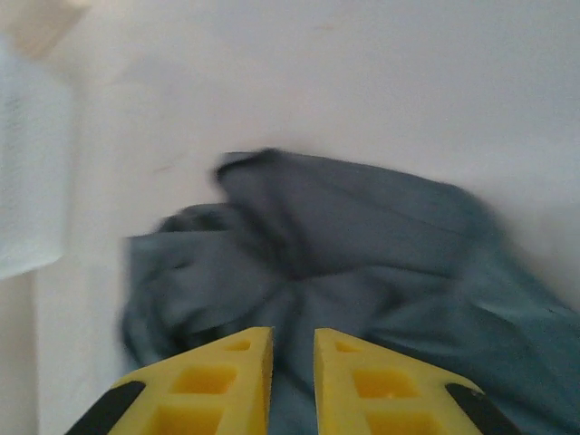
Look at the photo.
Compared with the spot at pixel (321,272), is the spot at pixel (249,270) closer to the camera?
1. Yes 2. No
Answer:
1
How much distance lies between the spot at pixel (198,271) and the spot at pixel (119,220), point to point?
1. 0.177 m 2. 0.109 m 3. 0.467 m 4. 0.287 m
Answer:
4
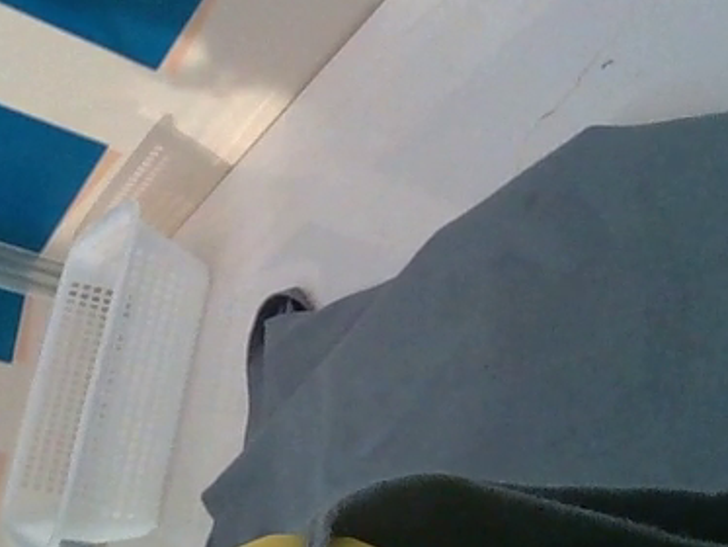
Compared with the spot at pixel (178,532), is the spot at pixel (693,462) closer to the camera?
1. Yes 2. No
Answer:
1
How much distance lies between the spot at pixel (217,413) and the spot at pixel (471,383), point to point?
1. 0.699 m 2. 0.374 m
Answer:
2
